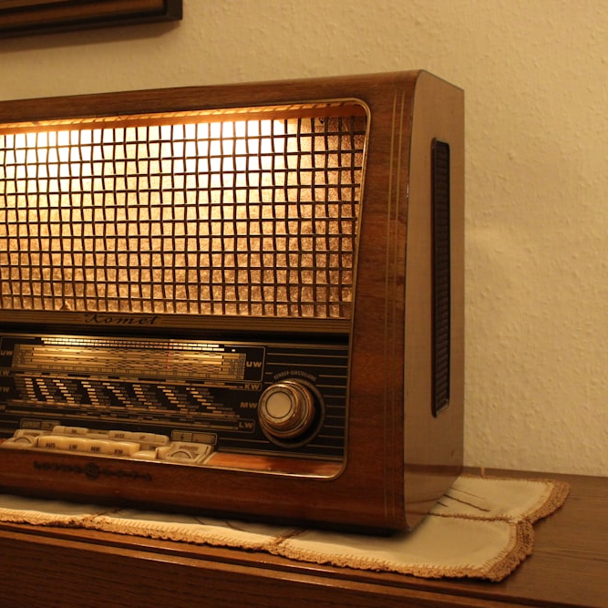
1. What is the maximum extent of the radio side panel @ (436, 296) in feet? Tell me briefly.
1.3 ft or so.
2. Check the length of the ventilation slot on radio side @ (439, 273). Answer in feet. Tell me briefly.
0.8 ft.
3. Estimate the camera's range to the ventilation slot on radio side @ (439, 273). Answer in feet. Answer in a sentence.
I'd say 4.2 ft.
